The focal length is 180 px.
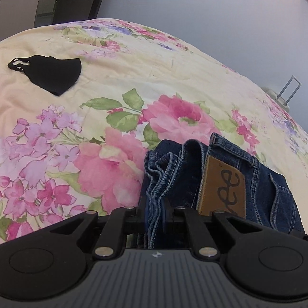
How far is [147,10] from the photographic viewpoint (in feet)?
5.001

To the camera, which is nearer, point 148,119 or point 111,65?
point 148,119

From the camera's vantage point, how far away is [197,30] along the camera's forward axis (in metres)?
1.536

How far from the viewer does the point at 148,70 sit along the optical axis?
36.2 centimetres

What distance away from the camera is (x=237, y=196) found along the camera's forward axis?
0.148 m

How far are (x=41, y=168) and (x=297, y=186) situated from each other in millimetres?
509

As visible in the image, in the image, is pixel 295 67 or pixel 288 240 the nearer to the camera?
pixel 288 240

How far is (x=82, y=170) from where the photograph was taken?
16.1cm

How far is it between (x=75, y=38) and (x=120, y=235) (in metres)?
0.484

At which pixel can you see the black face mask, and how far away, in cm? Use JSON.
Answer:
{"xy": [49, 71], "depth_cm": 23.5}

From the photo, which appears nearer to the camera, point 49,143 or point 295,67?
point 49,143

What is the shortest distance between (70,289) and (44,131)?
17.5 cm

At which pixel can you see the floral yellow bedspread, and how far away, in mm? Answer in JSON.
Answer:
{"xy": [179, 71], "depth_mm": 432}

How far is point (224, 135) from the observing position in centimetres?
30.4

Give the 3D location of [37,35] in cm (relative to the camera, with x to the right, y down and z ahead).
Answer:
(-30.4, -30.9, 30.5)

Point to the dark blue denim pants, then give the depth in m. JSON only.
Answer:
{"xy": [227, 166], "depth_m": 0.167}

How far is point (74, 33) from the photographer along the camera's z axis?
1.215 feet

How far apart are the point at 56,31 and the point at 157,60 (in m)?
0.303

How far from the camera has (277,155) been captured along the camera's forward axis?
1.220ft

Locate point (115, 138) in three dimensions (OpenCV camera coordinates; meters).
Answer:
(-0.045, -0.018, 0.203)
